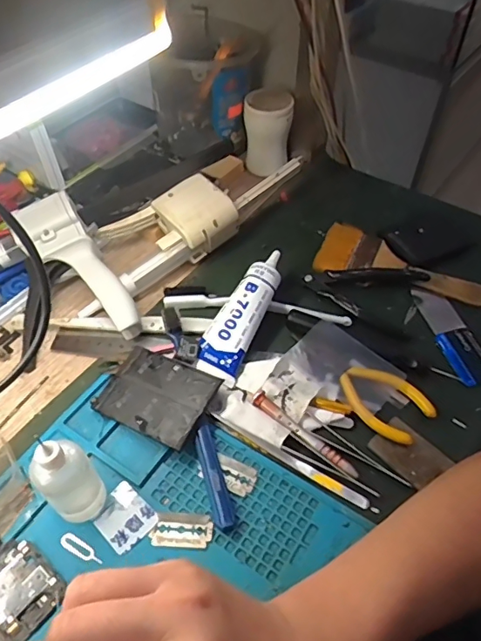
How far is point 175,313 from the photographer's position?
16.83 inches

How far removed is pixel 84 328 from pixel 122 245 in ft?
0.383

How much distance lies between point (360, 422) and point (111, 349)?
0.718 feet

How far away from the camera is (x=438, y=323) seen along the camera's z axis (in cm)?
44.9

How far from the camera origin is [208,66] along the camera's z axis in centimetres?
50.1

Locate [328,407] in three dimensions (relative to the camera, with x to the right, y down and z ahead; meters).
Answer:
(0.070, 0.069, 0.394)

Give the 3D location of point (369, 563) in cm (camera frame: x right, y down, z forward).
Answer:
(6.9, 13.0, 26.7)

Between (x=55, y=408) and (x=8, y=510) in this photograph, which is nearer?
(x=8, y=510)

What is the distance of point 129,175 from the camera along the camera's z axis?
582 mm

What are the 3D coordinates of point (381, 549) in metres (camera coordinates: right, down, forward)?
(0.077, 0.125, 0.272)

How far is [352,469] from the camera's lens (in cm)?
35.8

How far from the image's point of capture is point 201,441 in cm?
36.7

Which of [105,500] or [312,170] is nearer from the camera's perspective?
[105,500]

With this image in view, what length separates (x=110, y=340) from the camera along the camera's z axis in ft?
1.458

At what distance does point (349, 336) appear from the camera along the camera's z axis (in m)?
0.420

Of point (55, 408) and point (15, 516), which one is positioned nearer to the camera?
point (15, 516)

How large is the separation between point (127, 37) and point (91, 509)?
0.304 meters

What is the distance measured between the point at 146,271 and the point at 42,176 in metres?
0.192

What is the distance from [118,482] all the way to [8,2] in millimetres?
298

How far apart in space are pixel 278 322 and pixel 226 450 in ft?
0.419

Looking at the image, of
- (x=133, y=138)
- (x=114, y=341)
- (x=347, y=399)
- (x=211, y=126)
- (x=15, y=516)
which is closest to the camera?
(x=15, y=516)

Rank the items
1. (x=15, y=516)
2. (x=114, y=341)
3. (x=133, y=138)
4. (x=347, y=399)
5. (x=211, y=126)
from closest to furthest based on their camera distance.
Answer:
(x=15, y=516) → (x=347, y=399) → (x=114, y=341) → (x=211, y=126) → (x=133, y=138)

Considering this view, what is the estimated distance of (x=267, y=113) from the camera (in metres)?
0.532
